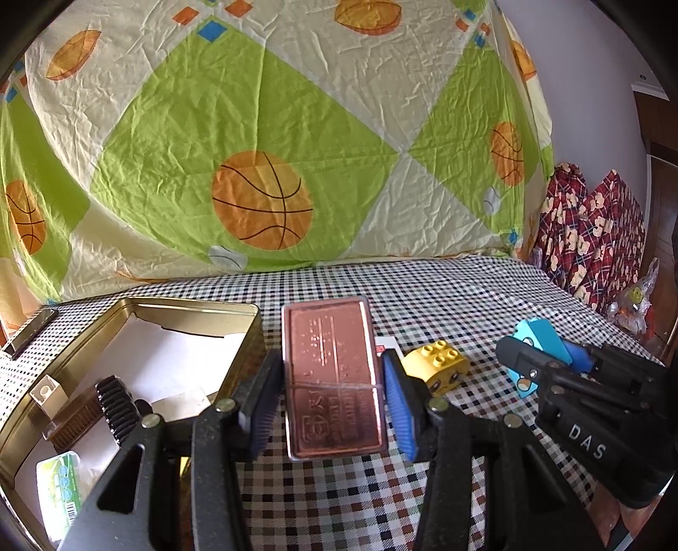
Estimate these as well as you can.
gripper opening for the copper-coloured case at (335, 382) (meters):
0.040
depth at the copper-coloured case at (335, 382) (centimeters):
10.3
